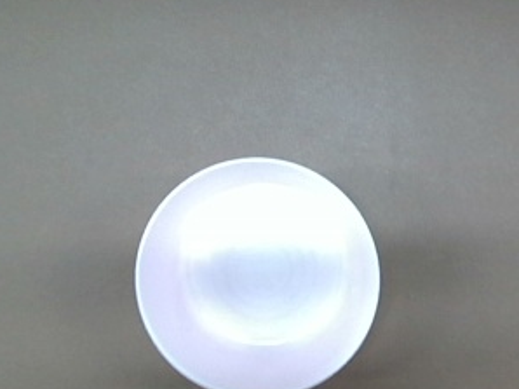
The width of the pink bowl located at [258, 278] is five inches.
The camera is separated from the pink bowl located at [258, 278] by fifteen inches.
